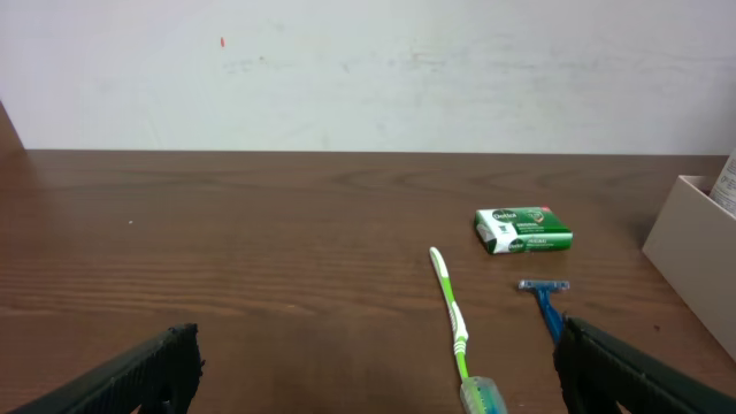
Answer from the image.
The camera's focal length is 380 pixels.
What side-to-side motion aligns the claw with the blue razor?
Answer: right by 15.7 centimetres
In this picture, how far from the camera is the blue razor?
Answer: 33.9 centimetres
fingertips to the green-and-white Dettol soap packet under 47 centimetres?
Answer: yes
